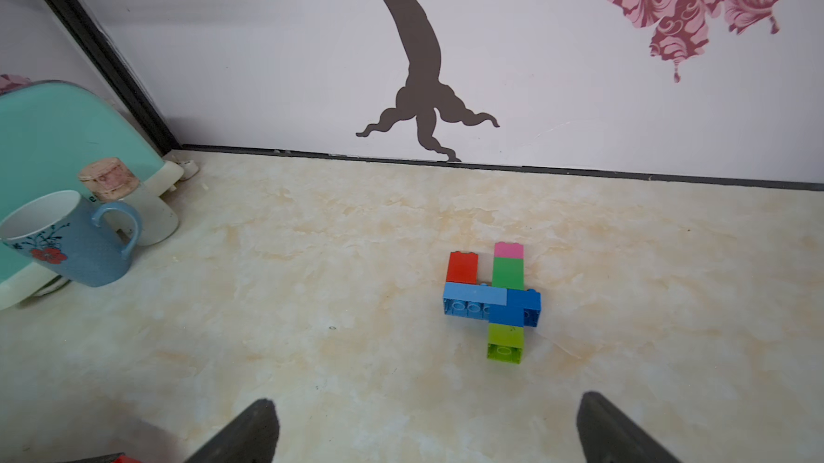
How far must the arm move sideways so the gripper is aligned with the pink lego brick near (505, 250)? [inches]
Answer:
3.4 inches to the right or so.
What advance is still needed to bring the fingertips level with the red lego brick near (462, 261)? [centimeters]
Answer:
23.8 centimeters more.
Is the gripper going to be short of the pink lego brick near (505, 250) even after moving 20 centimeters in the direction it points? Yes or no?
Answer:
Yes.
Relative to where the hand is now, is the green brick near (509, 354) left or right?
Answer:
Right!
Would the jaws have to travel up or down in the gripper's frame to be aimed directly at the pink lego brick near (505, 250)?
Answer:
Shift down.
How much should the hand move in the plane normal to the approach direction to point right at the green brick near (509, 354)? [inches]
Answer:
Aligning the claw with the green brick near (509, 354) in the tool frame takes 3.0 inches to the right and 5.5 inches down.
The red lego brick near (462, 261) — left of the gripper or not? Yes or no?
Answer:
No.
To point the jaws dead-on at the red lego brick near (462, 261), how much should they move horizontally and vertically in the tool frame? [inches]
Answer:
Shift 1.4 inches to the right and 3.6 inches down.
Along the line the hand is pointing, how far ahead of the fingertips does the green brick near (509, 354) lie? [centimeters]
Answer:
About 15.8 centimeters.
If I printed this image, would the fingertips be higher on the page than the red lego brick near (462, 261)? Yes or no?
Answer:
No.
